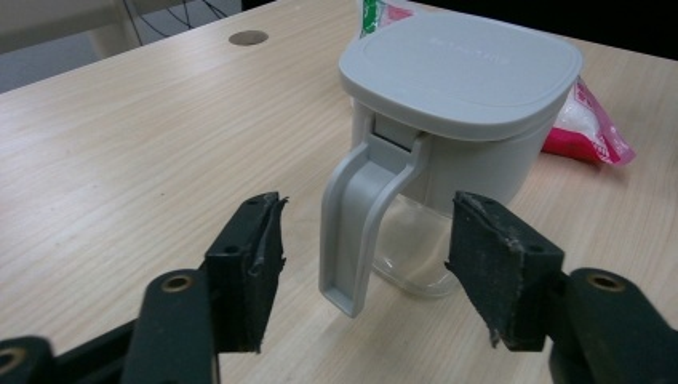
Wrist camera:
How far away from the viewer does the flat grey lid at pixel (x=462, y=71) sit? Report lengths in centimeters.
12.0
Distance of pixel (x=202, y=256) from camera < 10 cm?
no
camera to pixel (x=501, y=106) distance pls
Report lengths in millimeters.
105
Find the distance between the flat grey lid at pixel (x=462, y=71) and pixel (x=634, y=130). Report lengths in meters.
0.266
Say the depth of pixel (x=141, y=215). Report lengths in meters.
0.224
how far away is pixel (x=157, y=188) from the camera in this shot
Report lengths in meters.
0.241
